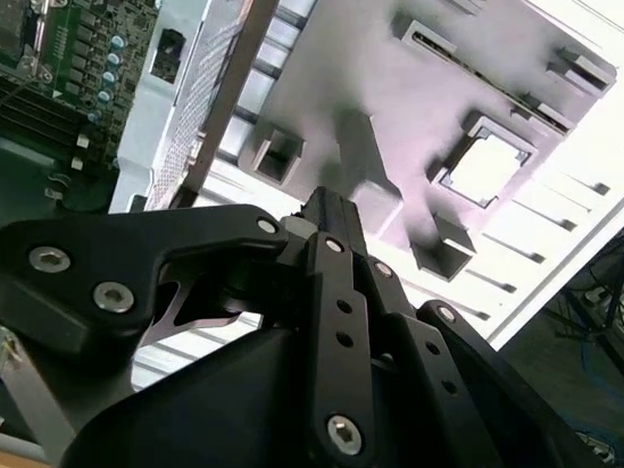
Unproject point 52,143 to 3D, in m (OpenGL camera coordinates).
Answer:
(-0.205, 0.072, -0.349)

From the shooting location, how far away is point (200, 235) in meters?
0.100

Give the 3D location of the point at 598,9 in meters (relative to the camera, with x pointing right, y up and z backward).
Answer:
(0.199, 0.156, -0.319)

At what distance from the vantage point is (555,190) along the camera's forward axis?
390 millimetres

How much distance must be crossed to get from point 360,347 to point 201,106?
0.755ft

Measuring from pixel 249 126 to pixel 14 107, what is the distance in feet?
0.587

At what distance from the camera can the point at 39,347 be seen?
2.79 inches

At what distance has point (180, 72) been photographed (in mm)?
180

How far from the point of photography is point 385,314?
4.30 inches

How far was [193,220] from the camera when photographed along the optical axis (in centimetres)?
10.3

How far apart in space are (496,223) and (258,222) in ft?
1.113

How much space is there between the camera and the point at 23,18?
302 mm

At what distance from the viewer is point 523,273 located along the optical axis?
17.09 inches

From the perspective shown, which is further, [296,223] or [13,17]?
[13,17]

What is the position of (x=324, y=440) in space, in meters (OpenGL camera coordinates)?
(0.002, -0.029, -0.062)

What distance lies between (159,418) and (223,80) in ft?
0.994

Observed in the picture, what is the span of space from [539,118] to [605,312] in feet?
3.538

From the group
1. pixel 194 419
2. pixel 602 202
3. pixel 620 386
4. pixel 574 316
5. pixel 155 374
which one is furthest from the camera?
pixel 620 386

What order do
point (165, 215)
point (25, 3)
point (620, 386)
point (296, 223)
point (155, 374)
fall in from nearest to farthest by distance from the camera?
point (165, 215)
point (296, 223)
point (25, 3)
point (155, 374)
point (620, 386)

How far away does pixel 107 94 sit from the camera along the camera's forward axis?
32.4cm

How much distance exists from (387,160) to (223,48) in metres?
0.164

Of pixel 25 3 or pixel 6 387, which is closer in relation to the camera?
pixel 6 387

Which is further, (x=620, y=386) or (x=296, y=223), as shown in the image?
(x=620, y=386)
